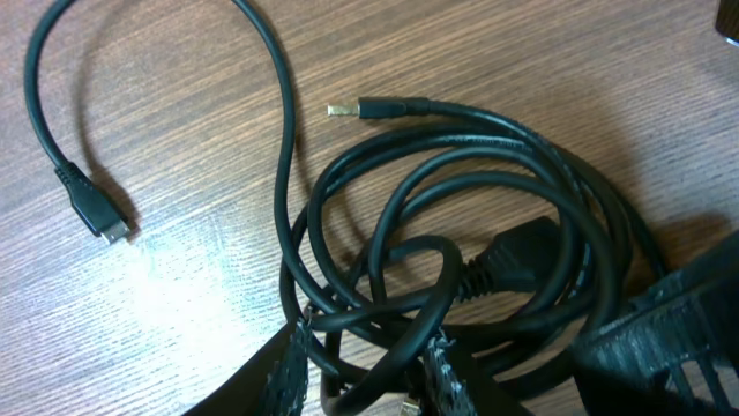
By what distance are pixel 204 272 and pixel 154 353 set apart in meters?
0.04

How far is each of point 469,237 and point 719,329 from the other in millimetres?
91

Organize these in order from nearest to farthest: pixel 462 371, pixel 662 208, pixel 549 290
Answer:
pixel 462 371 → pixel 549 290 → pixel 662 208

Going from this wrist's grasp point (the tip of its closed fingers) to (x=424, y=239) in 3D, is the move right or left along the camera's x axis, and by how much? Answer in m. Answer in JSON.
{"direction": "right", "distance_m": 0.022}

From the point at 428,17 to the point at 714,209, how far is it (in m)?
0.15

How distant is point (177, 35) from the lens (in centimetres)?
19.5

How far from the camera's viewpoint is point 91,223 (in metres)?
0.17

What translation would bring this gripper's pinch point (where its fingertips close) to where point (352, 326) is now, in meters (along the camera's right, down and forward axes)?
(-0.005, 0.006, 0.031)

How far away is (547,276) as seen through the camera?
0.13 meters

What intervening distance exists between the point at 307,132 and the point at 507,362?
12.6 cm

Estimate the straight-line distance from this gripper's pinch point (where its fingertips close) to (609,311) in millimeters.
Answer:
74

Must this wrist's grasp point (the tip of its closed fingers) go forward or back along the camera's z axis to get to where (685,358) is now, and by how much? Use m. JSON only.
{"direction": "back", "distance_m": 0.021}

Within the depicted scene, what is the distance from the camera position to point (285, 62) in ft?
0.60

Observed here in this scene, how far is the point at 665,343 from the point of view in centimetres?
7.5

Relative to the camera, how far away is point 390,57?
178 millimetres

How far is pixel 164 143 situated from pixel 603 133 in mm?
203

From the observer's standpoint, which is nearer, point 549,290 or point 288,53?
point 549,290

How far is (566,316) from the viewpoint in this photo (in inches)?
4.68

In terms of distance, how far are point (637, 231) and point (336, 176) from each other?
125mm

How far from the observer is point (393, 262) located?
15.8 cm

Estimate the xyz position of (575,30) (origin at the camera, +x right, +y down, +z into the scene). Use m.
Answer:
(0.093, -0.081, 0.169)

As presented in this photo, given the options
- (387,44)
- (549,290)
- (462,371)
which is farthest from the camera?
(387,44)

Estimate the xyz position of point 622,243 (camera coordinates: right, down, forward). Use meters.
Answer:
(0.092, 0.012, 0.135)

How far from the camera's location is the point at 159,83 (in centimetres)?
19.1

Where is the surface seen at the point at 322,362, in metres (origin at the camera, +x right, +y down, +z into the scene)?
(-0.016, 0.051, 0.124)
